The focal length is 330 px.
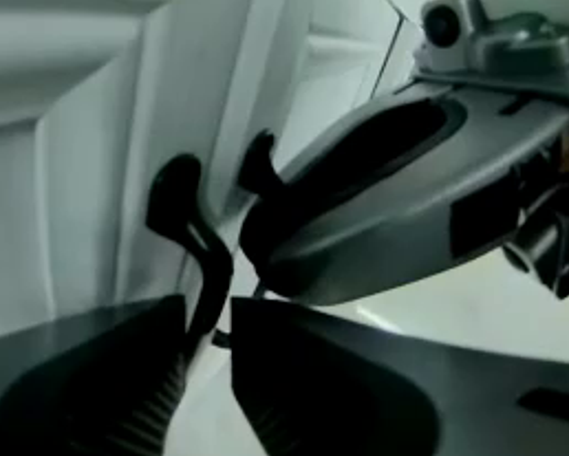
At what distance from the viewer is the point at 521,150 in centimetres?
8.8

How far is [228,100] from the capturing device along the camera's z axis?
88 millimetres

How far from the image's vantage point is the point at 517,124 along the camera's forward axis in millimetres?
95

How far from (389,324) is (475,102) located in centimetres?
90.7

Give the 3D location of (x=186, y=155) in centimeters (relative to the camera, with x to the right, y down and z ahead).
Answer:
(-2.6, -1.9, 8.4)

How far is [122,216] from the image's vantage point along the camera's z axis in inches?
2.95

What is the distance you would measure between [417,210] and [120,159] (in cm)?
7.9

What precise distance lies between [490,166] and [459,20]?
71 millimetres

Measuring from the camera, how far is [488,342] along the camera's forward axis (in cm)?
98.5

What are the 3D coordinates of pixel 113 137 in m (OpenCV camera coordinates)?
(-0.037, -0.018, 0.063)

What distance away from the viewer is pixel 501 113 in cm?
10.3

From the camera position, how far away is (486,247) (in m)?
0.10

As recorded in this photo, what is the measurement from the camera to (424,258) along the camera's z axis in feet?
0.32

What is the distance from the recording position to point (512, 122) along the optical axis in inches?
3.83

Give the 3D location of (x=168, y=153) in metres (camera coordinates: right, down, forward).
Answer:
(-0.029, -0.018, 0.079)
